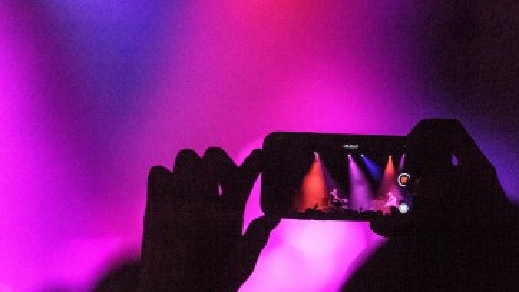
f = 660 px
Operator: What's the camera's distance to the smartphone at pixel (x=334, y=176)? Answer in inches. Roughly is fine. Tell me briefly.
Robot: Close to 22 inches.
Operator: how far between the smartphone at pixel (x=334, y=176) and the surface at (x=278, y=202)
Answer in inches. Roughly is fine. Tell me briefly.
Robot: Roughly 2 inches in a straight line.
Operator: Work out how far the surface at (x=278, y=202) is from the camera's viewpoint. Answer in inches. Roughly is fine. Tell me briefly.
Robot: Close to 22 inches.
Operator: What depth would a depth sensor at the camera report for the surface at (x=450, y=254)? Answer in inches. Roughly is fine. Tell me briefly.
Robot: Somewhere near 22 inches.
Operator: How far off is the surface at (x=407, y=140) from whoever took this picture? Answer in inches. Roughly is fine. Tell me briefly.
Robot: 22 inches, roughly.
Operator: Measure the surface at (x=407, y=140) to the surface at (x=15, y=82), straight line. Answer in inches. Roughly is fine. Tell me briefly.
Robot: ~14 inches
